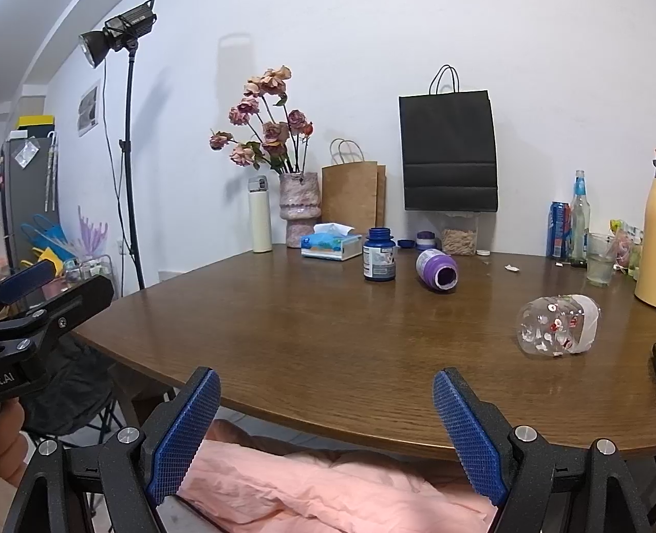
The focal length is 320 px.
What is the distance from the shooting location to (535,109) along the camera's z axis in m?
0.715

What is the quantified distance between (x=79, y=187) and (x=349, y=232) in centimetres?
215.6

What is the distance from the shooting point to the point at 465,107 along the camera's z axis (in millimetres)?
714

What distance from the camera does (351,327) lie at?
423 millimetres

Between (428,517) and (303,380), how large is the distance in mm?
179

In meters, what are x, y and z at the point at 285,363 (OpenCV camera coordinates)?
(-0.047, 0.106, 0.336)

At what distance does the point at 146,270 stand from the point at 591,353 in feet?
6.095

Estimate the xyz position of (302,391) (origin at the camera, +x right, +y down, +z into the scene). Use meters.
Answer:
(-0.025, 0.118, 0.286)

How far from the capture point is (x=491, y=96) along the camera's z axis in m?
0.761

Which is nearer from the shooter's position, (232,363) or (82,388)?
(232,363)

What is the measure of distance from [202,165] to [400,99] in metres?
0.876

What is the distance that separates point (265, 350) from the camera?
367 mm

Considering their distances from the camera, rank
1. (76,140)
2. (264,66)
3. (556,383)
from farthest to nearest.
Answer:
(76,140), (264,66), (556,383)

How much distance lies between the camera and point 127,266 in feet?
5.397

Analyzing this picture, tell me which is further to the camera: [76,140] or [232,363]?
[76,140]

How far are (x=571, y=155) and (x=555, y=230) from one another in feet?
0.793

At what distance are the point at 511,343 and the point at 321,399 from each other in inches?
9.78

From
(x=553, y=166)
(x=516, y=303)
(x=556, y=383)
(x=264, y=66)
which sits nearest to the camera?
(x=556, y=383)

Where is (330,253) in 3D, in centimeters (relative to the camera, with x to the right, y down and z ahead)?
(0.7, -3.4, 82.9)

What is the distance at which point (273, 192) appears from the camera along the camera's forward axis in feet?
3.675

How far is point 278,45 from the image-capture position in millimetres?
983

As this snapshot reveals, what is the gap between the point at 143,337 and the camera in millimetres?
401

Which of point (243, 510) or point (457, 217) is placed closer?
point (243, 510)
